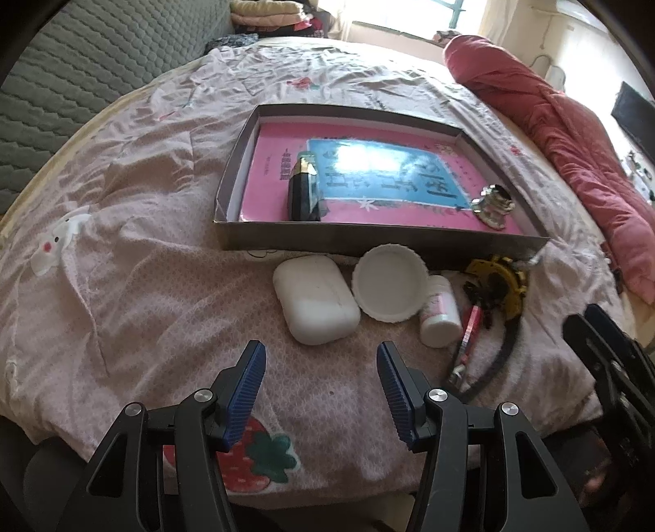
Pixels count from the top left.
Q: How far is the surface at (489, 351) from me, looking through this camera, in centimetres?
A: Estimated at 15.1cm.
Q: Between the surface at (245, 412) and the surface at (301, 395), how far is it, in centimetres?
A: roughly 5.2cm
Q: How far from the surface at (228, 411) is the surface at (524, 187), in centimetres?
A: Just about 46.4cm.
Q: Any idea how far the surface at (382, 478) is from the surface at (489, 351), in centimetres?
A: The distance is about 11.5cm.
Q: what is distance of the surface at (524, 187) to the camera
Answer in centimetres.
A: 29.3cm, roughly.
Q: What distance separates the surface at (370, 467) from the camera, in centimetres?
A: 11.6cm or so.
Q: Relative to the camera, is the surface at (245, 412) farther off than the surface at (301, 395)?
A: no
